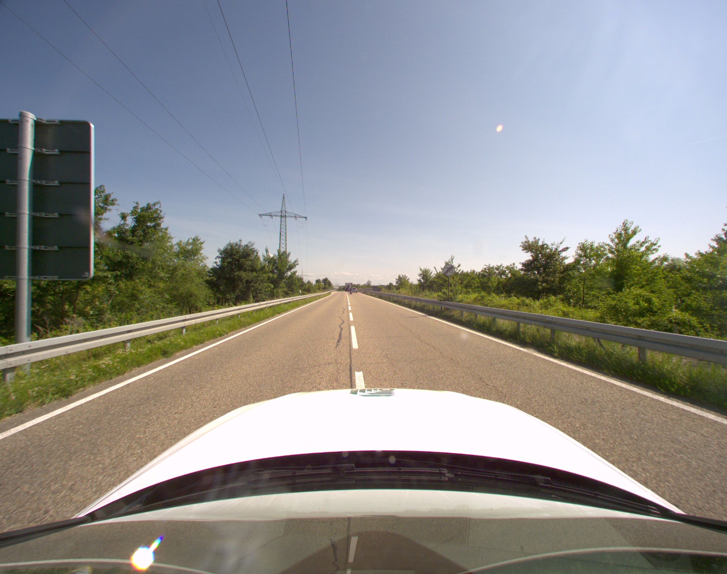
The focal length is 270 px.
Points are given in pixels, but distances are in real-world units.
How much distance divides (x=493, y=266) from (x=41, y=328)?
30.5 meters

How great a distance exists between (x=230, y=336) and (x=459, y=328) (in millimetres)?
7673

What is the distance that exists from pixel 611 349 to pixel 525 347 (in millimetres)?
1615

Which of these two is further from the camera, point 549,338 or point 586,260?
point 586,260

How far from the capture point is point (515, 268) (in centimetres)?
2460

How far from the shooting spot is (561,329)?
20.4 ft

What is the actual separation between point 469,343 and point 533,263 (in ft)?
48.5

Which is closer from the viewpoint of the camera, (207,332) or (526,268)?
(207,332)

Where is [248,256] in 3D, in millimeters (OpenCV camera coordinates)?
(-13025, -3034, 29408)

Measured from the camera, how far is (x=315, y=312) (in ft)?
56.1

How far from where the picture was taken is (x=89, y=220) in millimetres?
5749

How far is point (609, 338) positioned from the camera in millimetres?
5119

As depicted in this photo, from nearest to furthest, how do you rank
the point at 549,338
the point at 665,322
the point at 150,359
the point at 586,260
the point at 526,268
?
the point at 150,359
the point at 549,338
the point at 665,322
the point at 586,260
the point at 526,268

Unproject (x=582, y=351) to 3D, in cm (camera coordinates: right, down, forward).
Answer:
(415, 125, 527)

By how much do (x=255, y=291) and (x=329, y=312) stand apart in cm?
1933

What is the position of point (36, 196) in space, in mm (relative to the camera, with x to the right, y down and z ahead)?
(-6808, -1793, 5569)

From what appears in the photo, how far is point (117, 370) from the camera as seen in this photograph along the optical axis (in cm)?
481

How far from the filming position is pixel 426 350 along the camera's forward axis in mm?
6479

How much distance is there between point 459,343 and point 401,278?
172 ft

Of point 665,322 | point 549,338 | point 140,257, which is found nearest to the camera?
point 549,338

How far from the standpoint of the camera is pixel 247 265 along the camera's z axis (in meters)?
29.5

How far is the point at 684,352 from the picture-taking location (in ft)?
13.0

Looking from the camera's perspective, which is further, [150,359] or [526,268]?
[526,268]
